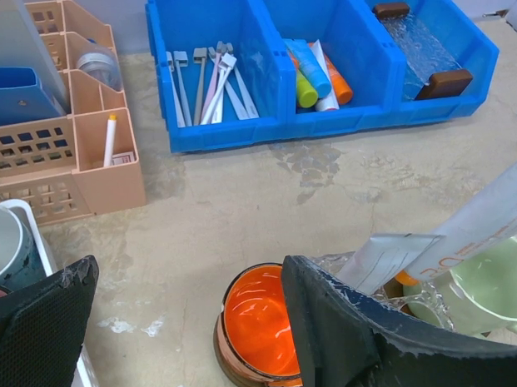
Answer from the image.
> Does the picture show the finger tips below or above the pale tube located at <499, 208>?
In the picture, the finger tips are below the pale tube located at <499, 208>.
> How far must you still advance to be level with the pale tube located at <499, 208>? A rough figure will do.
The pale tube located at <499, 208> is 5 cm ahead.
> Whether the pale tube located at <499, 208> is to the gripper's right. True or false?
true
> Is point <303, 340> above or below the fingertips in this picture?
Point <303, 340> appears below the fingertips in the picture.
